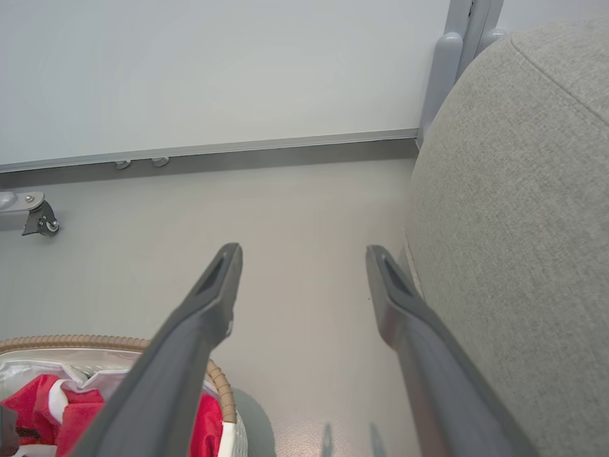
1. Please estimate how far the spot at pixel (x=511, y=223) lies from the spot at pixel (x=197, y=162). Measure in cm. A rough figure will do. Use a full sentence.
The 3D distance between the spot at pixel (x=511, y=223) and the spot at pixel (x=197, y=162) comes to 63 cm.
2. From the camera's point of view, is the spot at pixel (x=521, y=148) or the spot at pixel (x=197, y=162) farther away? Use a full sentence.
In terms of distance to the camera, between the spot at pixel (x=197, y=162) and the spot at pixel (x=521, y=148) the larger belongs to the spot at pixel (x=197, y=162).
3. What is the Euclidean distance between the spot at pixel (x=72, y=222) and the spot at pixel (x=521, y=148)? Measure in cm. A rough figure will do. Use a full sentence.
Measured point to point, the spot at pixel (x=72, y=222) and the spot at pixel (x=521, y=148) are 72 cm apart.
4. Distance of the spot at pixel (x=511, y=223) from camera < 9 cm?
Nope
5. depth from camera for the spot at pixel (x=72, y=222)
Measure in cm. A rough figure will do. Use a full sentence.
In this image, the depth of the spot at pixel (x=72, y=222) is roughly 60 cm.
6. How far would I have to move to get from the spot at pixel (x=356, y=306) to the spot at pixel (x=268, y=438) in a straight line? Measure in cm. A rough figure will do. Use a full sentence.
Going straight from the spot at pixel (x=356, y=306) to the spot at pixel (x=268, y=438) covers 19 cm.
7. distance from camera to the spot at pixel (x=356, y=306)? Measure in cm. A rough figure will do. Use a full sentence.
Along the camera's viewing axis, the spot at pixel (x=356, y=306) is 44 cm out.
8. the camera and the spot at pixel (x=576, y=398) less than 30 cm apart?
Yep
